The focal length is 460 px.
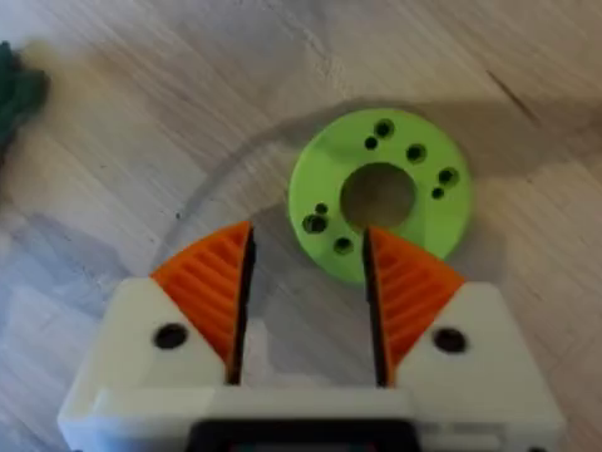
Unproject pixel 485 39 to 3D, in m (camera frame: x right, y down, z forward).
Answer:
(0.090, -0.091, 0.223)

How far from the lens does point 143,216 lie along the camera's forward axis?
0.256 metres

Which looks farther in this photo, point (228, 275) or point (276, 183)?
point (276, 183)

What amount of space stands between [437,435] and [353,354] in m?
0.146

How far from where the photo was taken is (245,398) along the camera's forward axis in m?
0.114

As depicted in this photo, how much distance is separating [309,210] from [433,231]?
0.061 meters

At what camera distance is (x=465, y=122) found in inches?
9.09

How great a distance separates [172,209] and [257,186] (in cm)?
5.0

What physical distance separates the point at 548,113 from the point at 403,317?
142 mm

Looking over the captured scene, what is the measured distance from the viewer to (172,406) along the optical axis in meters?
0.115

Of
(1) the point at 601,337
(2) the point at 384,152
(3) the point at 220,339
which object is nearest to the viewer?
(3) the point at 220,339

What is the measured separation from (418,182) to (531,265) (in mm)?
79

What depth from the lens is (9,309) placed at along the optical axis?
10.86 inches

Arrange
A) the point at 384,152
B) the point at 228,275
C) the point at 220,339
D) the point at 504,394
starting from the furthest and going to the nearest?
the point at 384,152, the point at 228,275, the point at 220,339, the point at 504,394

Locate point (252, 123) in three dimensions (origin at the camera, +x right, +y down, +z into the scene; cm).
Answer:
(-2.6, -5.4, 24.1)

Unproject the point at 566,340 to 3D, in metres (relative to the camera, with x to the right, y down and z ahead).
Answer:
(0.141, 0.061, 0.246)

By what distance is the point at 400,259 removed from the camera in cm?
17.8

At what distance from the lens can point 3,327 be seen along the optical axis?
0.279 m

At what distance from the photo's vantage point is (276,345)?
0.863 ft

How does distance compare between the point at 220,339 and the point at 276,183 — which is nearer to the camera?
the point at 220,339

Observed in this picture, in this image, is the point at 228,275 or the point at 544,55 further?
the point at 544,55

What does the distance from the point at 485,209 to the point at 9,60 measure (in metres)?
0.258

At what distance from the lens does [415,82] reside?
23.0 cm
